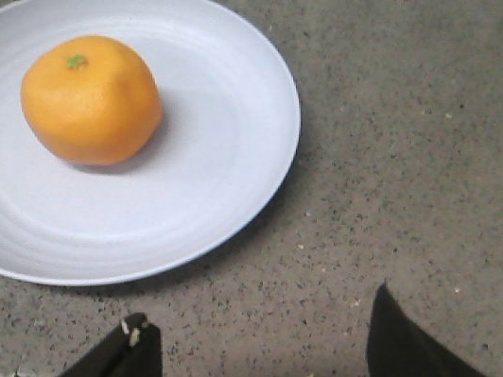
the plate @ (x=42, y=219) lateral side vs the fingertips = Left
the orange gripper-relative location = 9 centimetres left, 4 centimetres up, 14 centimetres forward
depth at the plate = 27 centimetres
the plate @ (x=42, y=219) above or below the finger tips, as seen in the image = Above
